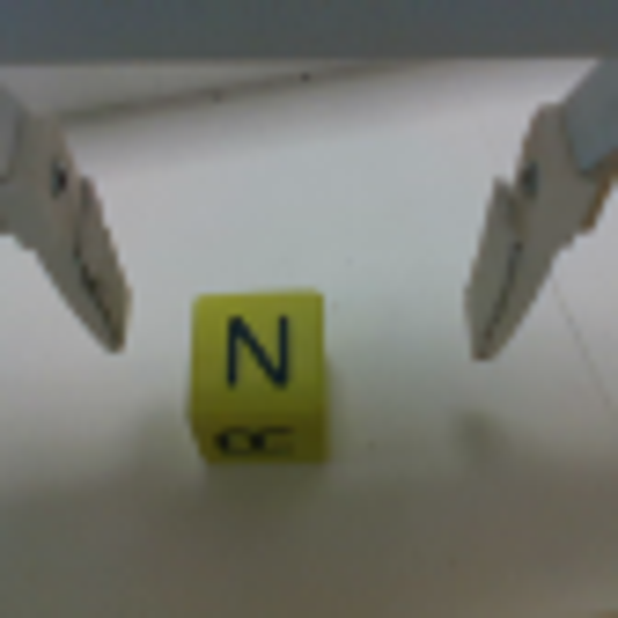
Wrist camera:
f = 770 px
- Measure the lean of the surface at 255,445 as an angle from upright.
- 1 deg.
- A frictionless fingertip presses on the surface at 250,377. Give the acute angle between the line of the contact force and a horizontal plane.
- 88 deg.
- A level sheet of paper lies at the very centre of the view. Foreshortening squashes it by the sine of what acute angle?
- 58 deg.
